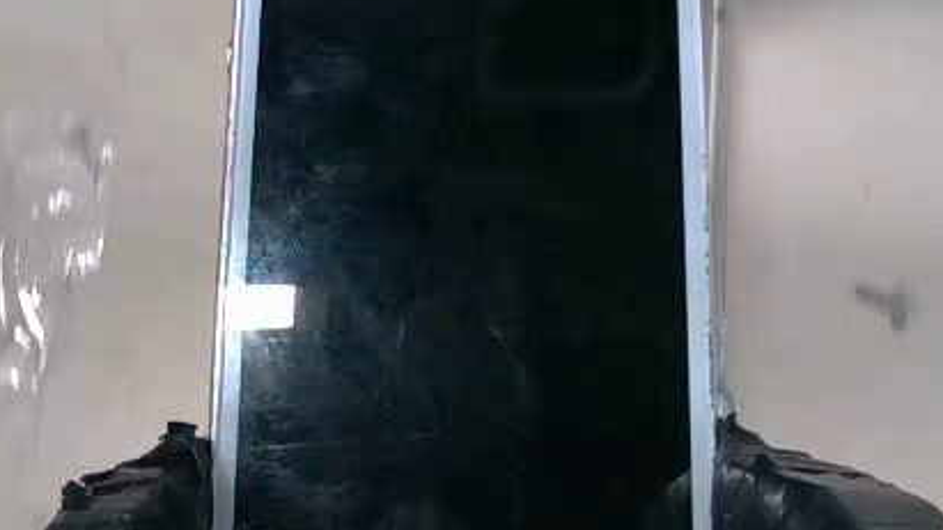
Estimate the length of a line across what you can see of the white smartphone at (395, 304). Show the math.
Actual size ≈ 5.6 cm
Edges: (219, 304), (712, 304)
Size in pixels = 712 − 219 = 493 px
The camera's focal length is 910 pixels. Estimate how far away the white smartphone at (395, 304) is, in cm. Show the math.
Distance from the camera = focal length × actual size / size in pixels = 910 × 5.6 / 493 = 10.3 cm
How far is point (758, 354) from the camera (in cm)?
11.3
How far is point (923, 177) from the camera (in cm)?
11.9
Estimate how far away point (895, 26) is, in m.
0.123
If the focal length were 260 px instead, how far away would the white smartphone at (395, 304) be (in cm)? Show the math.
Distance from the camera = focal length × actual size / size in pixels = 260 × 5.6 / 493 = 3.0 cm
